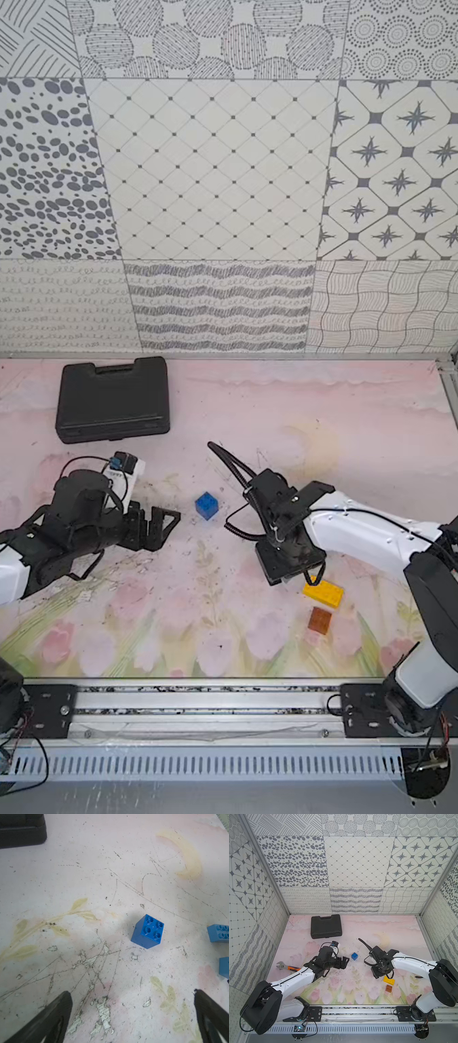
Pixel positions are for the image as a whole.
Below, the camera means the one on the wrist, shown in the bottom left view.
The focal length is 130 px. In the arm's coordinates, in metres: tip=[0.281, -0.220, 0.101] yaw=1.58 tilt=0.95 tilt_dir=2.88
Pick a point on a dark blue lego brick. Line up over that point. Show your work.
Dark blue lego brick: at (148, 931)
Going straight down, the gripper lands at: (109, 993)
Gap right in the picture ≈ 0.040 m
Gap up in the picture ≈ 0.072 m
Picture right, in the arm's axes = (cos(yaw), sin(yaw)) = (cos(1.58), sin(1.58)) = (-0.009, 1.000)
Picture up, in the arm's axes = (-sin(yaw), cos(yaw)) = (-1.000, -0.009)
Move = gap right × picture right + gap up × picture up = 0.040 × (-0.009, 1.000) + 0.072 × (-1.000, -0.009) = (-0.072, 0.039) m
Target = tip + move = (0.281, -0.220) + (-0.072, 0.039) = (0.209, -0.181) m
Length of the move = √((-0.072)² + 0.039²) = 0.082 m
Lined up to begin with (within 0.02 m)? 0.082 ≥ 0.02, so no
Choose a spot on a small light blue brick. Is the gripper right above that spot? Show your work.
Small light blue brick: at (228, 967)
Going straight down, the gripper lands at: (109, 993)
Gap right in the picture ≈ 0.216 m
Gap up in the picture ≈ 0.038 m
Picture right, in the arm's axes = (cos(yaw), sin(yaw)) = (cos(1.58), sin(1.58)) = (-0.009, 1.000)
Picture up, in the arm's axes = (-sin(yaw), cos(yaw)) = (-1.000, -0.009)
Move = gap right × picture right + gap up × picture up = 0.216 × (-0.009, 1.000) + 0.038 × (-1.000, -0.009) = (-0.040, 0.216) m
Target = tip + move = (0.281, -0.220) + (-0.040, 0.216) = (0.241, -0.004) m
Length of the move = √((-0.040)² + 0.216²) = 0.220 m
Lined up (within 0.02 m)? 0.220 ≥ 0.02, so no
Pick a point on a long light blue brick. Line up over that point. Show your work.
Long light blue brick: at (222, 933)
Going straight down, the gripper lands at: (109, 993)
Gap right in the picture ≈ 0.217 m
Gap up in the picture ≈ 0.099 m
Picture right, in the arm's axes = (cos(yaw), sin(yaw)) = (cos(1.58), sin(1.58)) = (-0.009, 1.000)
Picture up, in the arm's axes = (-sin(yaw), cos(yaw)) = (-1.000, -0.009)
Move = gap right × picture right + gap up × picture up = 0.217 × (-0.009, 1.000) + 0.099 × (-1.000, -0.009) = (-0.101, 0.216) m
Target = tip + move = (0.281, -0.220) + (-0.101, 0.216) = (0.180, -0.004) m
Length of the move = √((-0.101)² + 0.216²) = 0.238 m
Lined up to begin with (within 0.02 m)? 0.238 ≥ 0.02, so no
